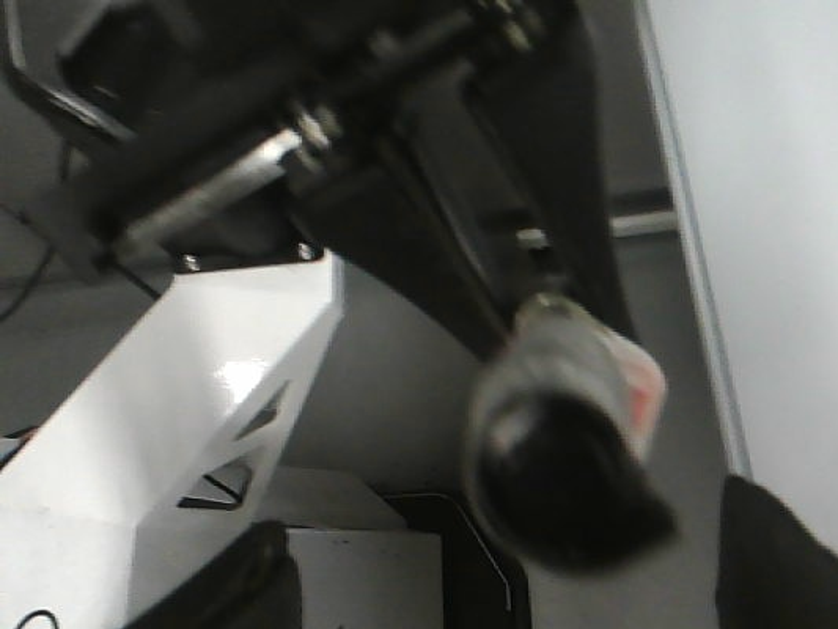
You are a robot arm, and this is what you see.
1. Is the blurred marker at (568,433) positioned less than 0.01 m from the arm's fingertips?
No.
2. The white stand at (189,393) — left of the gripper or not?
Yes.
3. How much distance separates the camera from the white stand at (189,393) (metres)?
0.499
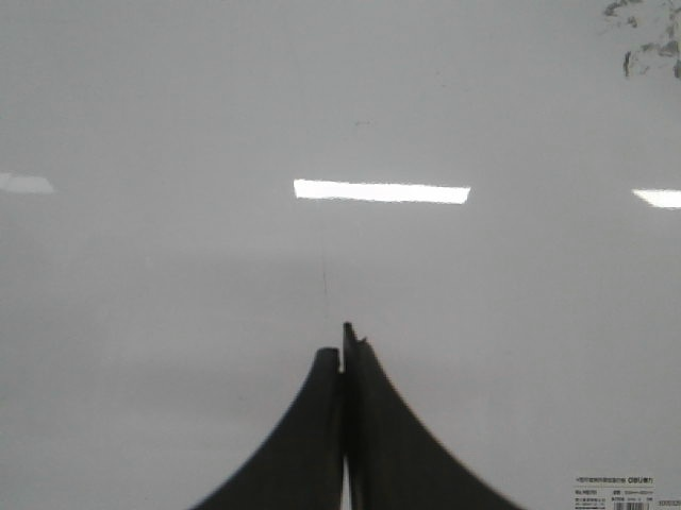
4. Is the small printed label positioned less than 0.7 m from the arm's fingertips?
Yes.
